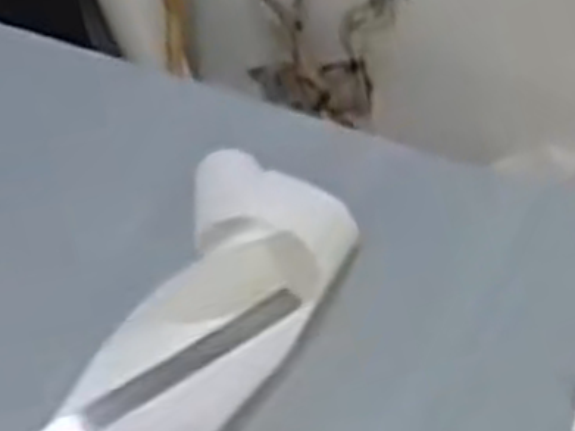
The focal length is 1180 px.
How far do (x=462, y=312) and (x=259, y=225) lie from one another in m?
0.194

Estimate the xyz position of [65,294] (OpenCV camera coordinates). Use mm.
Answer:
(-205, 74, 1128)

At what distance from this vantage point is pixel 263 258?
39.94 inches

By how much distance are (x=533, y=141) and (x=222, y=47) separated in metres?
0.602

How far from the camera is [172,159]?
1225 mm

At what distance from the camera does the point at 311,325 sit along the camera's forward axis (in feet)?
3.355

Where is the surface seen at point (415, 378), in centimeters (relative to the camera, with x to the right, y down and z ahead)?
(10.6, 13.5, 96.6)

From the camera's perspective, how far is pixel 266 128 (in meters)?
1.226

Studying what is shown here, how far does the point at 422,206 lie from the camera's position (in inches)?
44.23

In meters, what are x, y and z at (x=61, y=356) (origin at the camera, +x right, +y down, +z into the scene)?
(-0.202, 0.128, 1.091)

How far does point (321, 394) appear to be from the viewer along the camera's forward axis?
95.6 centimetres

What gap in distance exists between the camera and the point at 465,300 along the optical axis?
1042 mm

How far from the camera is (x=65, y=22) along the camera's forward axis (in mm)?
2132

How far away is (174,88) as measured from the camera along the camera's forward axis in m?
1.290
